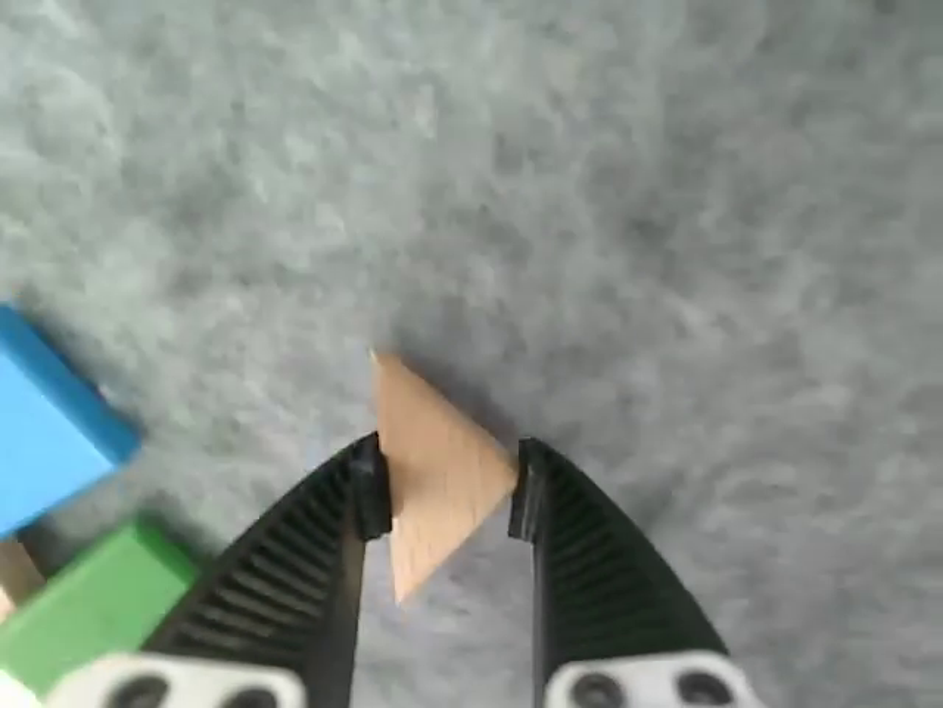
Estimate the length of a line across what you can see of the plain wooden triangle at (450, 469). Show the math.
True size ≈ 2.1 cm
Edges: (389, 476), (515, 463)
Apparent size = √((515 - 389)² + (476 - 463)²) = 127 px
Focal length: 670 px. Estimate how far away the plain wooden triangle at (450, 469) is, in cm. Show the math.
Distance = focal length × true size / apparent size = 670 × 2.1 / 127 = 11.1 cm
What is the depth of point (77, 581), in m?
0.126
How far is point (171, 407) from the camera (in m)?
0.122
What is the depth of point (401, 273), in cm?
11.1
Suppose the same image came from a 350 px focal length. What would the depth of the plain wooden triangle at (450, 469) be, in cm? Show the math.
Distance = focal length × true size / apparent size = 350 × 2.1 / 127 = 5.8 cm
